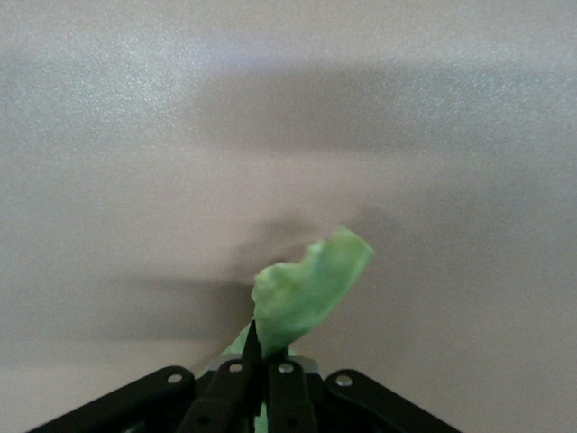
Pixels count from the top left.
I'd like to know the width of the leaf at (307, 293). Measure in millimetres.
roughly 26 mm
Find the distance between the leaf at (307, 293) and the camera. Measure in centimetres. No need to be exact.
roughly 14 cm
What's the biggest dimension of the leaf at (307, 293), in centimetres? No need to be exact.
roughly 6 cm
